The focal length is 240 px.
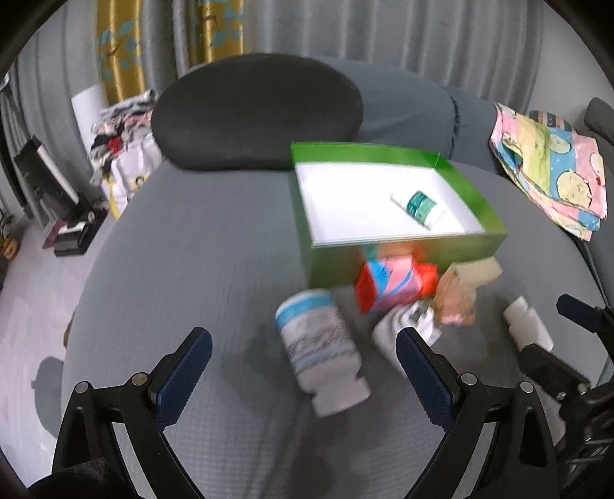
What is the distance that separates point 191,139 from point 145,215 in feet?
0.495

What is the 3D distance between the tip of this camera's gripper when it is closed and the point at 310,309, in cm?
4.8

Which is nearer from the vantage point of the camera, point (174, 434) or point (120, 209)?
point (174, 434)

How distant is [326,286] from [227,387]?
0.139m

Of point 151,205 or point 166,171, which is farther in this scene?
point 166,171

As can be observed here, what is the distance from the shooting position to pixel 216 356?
19.3 centimetres

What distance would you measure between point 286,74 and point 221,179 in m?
0.240

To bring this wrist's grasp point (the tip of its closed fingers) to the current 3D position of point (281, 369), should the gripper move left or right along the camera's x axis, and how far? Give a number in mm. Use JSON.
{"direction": "left", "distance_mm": 20}

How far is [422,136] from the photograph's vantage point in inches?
19.96

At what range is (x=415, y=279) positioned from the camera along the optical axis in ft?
0.665

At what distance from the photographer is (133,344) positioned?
18.6 centimetres

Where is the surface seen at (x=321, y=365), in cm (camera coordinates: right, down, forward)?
(1.1, 7.2, 15.4)

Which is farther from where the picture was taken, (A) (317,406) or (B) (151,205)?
(B) (151,205)

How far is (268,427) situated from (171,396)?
5.09 inches

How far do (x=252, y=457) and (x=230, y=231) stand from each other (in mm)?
255

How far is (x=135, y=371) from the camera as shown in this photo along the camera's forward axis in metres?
0.170

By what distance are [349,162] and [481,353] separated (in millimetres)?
325

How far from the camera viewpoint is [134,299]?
0.219 meters

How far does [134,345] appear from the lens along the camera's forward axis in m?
0.186

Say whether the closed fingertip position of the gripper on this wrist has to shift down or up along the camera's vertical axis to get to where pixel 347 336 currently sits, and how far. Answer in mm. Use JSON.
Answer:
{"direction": "down", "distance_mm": 24}

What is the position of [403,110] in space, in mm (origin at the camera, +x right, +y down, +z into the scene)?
(247, -380, 467)

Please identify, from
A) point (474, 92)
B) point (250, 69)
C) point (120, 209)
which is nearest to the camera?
point (250, 69)

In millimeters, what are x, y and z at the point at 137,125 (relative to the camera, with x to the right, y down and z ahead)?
(-437, -359, 426)

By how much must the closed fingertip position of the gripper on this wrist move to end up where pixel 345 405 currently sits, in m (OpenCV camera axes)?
(0.029, 0.065, 0.012)

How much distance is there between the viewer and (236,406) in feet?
0.544

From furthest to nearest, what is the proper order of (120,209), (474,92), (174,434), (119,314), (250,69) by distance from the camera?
(474,92)
(120,209)
(250,69)
(119,314)
(174,434)

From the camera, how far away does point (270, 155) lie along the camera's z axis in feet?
1.183
